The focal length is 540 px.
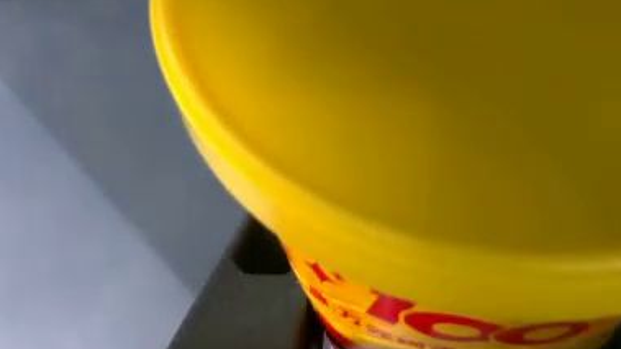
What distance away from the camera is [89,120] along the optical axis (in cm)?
32.4

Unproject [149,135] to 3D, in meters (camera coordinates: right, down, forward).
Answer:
(-0.088, -0.022, 0.314)

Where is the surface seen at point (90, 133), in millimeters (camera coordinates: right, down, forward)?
(-121, -23, 318)

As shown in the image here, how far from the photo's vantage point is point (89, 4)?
377 mm

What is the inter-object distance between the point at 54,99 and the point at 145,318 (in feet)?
0.499

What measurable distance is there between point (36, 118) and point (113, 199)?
7.8 cm

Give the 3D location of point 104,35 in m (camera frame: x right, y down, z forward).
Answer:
(-0.131, -0.089, 0.360)

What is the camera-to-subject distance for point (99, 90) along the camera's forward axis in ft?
1.097

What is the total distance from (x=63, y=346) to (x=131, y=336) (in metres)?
0.029

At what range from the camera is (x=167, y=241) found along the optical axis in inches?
10.92

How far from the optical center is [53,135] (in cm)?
32.0

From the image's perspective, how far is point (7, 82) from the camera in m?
0.346

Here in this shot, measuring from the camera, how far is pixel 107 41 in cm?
35.6

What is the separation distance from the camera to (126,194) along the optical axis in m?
0.294

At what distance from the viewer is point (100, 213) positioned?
29.0 cm
